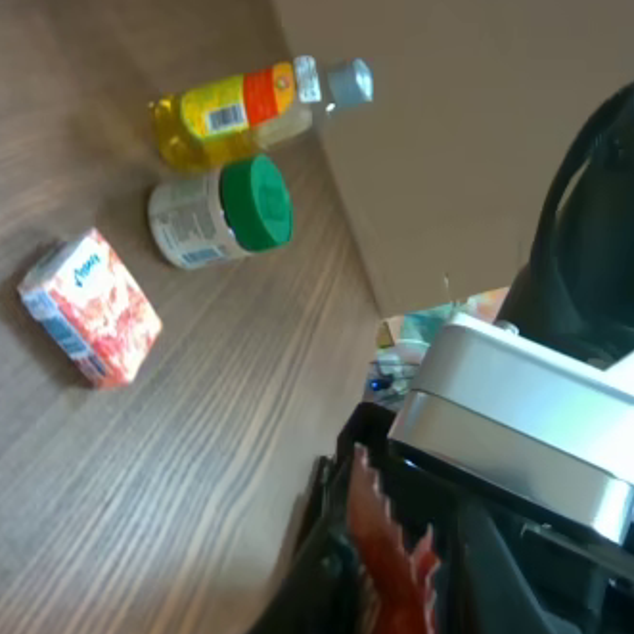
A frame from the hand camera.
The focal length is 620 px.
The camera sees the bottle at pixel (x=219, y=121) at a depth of 453 mm.
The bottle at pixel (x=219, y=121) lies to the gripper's left.
